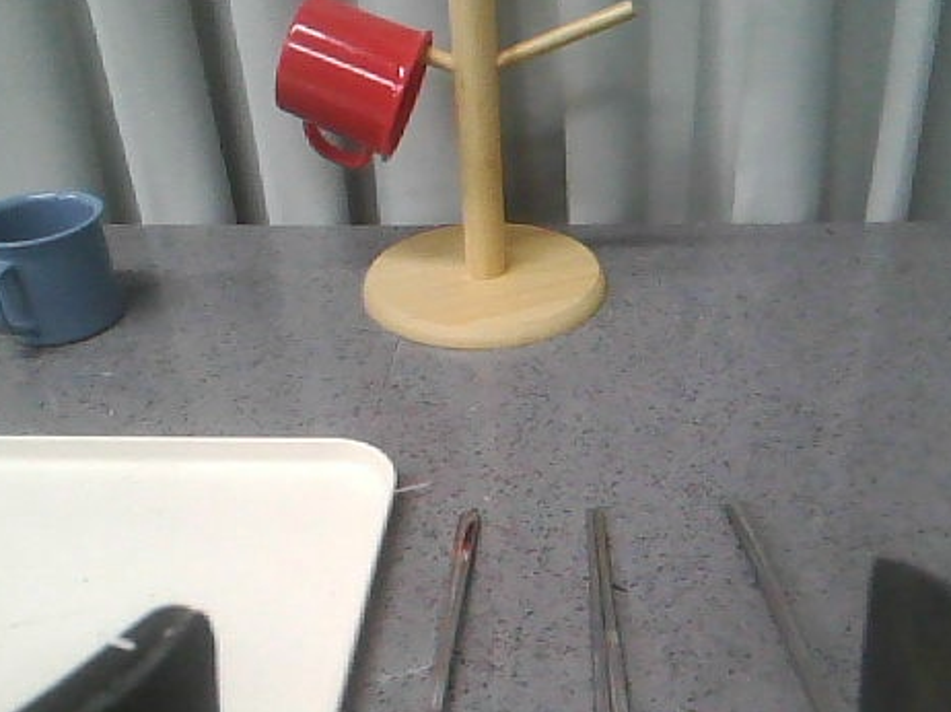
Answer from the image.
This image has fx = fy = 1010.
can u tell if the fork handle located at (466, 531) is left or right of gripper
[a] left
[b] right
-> [a] left
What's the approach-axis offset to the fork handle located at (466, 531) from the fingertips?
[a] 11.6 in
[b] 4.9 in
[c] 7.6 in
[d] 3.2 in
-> [a] 11.6 in
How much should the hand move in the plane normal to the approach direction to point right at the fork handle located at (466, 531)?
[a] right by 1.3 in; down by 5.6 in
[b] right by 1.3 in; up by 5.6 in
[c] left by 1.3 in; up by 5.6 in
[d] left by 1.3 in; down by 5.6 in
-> [d] left by 1.3 in; down by 5.6 in
